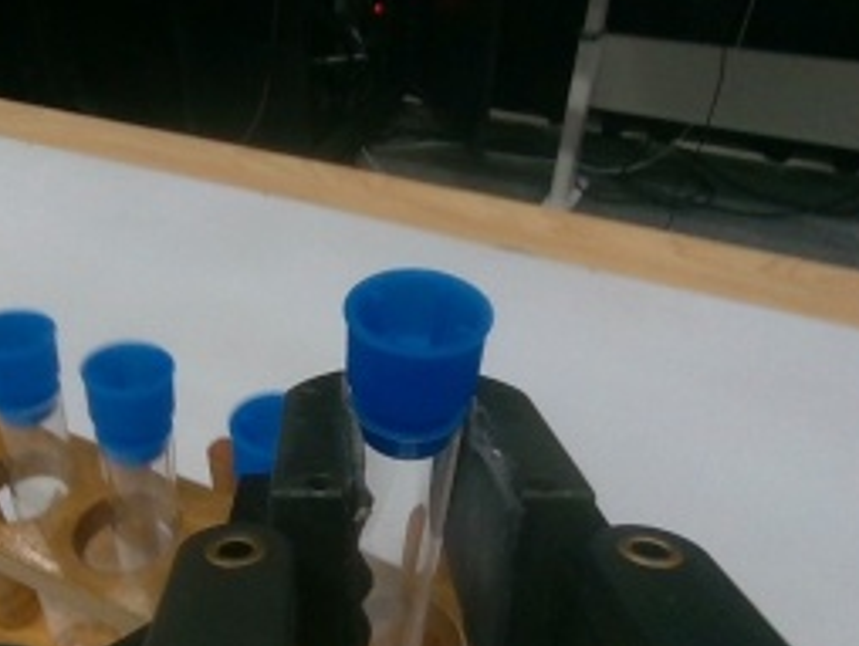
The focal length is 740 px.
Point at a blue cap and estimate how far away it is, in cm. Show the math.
Pixel: (414, 309)
Edges: (419, 272), (419, 458)
Size in pixels = 458 - 272 = 186 px
Real size ≈ 2.1 cm
Depth = focal length * real size / size in pixels = 740 * 2.1 / 186 = 8.4 cm
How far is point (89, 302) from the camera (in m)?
0.368
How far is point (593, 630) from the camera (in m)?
0.070
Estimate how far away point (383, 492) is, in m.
0.086
